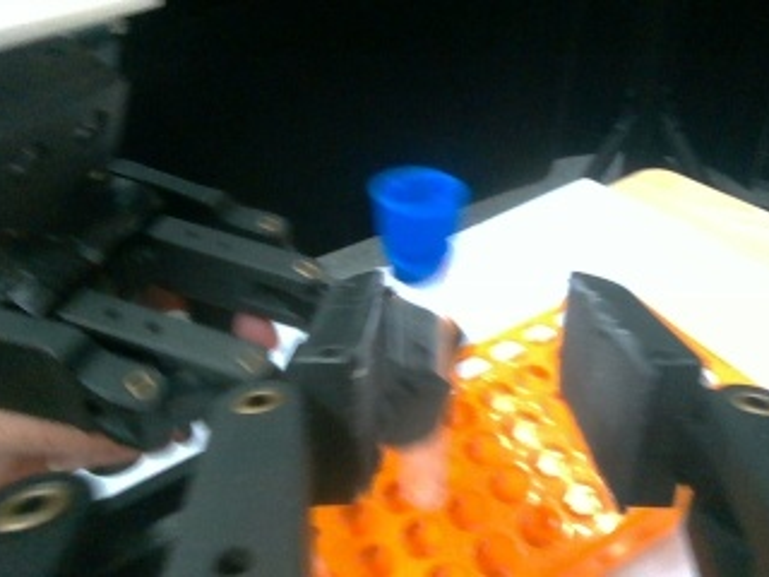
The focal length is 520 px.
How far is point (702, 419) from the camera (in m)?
0.070
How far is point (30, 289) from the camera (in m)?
0.117
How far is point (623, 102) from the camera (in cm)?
142.7
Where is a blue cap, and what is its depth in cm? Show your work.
Pixel: (416, 195)
Edge pixels: (392, 262), (425, 169)
Apparent size = sqrt((425 - 392)^2 + (262 - 169)^2) = 99 px
Physical size: about 1.9 cm
Depth = focal length * physical size / apparent size = 520 * 1.9 / 99 = 10.0 cm
